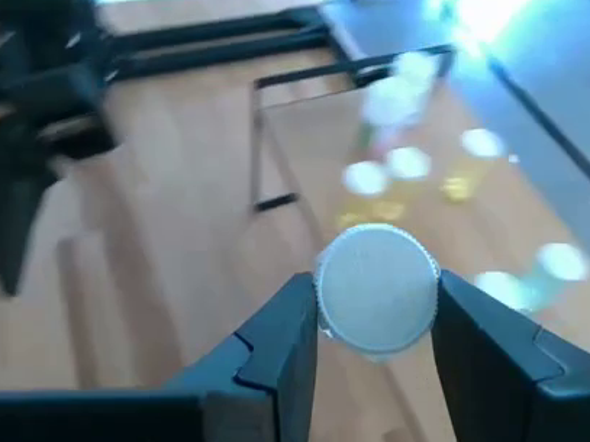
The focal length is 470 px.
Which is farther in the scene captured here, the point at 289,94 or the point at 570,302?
the point at 289,94

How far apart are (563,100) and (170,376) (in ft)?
7.505

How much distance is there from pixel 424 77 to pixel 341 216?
0.144 m

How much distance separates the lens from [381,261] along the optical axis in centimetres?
9.8

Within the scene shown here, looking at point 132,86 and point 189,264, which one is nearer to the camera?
point 189,264

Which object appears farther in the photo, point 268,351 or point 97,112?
point 97,112

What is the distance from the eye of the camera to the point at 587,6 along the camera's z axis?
263.4 cm

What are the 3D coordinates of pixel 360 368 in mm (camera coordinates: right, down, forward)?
(63, 141, 449)

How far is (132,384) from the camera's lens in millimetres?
425

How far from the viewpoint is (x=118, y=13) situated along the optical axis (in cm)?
69.9

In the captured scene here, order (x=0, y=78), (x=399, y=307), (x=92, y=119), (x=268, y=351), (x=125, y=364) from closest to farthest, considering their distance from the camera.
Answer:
(x=268, y=351)
(x=399, y=307)
(x=92, y=119)
(x=125, y=364)
(x=0, y=78)

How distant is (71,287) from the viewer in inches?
18.52

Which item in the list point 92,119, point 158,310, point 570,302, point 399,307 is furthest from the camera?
point 158,310

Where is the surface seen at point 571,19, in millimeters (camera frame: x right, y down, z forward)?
(1591, -1159, 2536)

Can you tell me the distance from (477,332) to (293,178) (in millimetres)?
310

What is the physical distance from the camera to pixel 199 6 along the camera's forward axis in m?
0.727

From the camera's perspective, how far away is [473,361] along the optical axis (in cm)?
7.6

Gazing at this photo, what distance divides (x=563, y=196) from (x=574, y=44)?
117.0cm

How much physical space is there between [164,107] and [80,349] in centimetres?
31.8

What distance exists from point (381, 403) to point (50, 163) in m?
0.337

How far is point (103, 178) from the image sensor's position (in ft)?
1.790

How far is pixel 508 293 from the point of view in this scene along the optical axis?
265 millimetres

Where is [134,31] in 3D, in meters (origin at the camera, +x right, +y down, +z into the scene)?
(-0.221, -0.263, 0.660)
